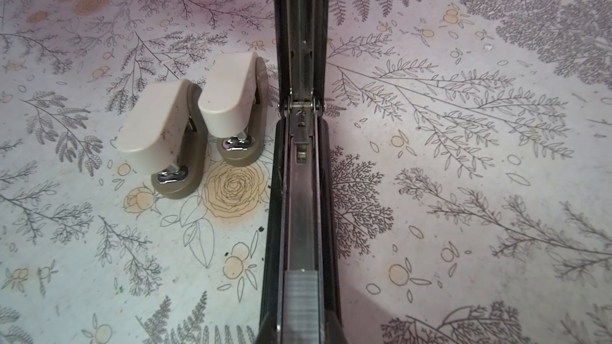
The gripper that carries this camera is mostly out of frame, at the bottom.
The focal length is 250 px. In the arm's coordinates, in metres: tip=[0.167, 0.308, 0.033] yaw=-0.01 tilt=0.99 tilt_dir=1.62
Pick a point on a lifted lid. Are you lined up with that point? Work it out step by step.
Lifted lid: at (298, 10)
Going straight down, the gripper lands at: (298, 327)
Offset right in the picture ≈ 0.005 m
Offset up in the picture ≈ 0.117 m
Picture right, in the arm's axes = (cos(yaw), sin(yaw)) = (cos(-0.01), sin(-0.01)) = (1.000, -0.010)
Picture up, in the arm's axes = (-sin(yaw), cos(yaw)) = (0.010, 1.000)
Move = offset right × picture right + offset up × picture up = 0.005 × (1.000, -0.010) + 0.117 × (0.010, 1.000) = (0.006, 0.117) m
Target = tip + move = (0.167, 0.308) + (0.006, 0.117) = (0.173, 0.425) m
Distance to move = √(0.006² + 0.117²) = 0.117 m
Lined up (within 0.02 m)? 0.117 ≥ 0.02, so no
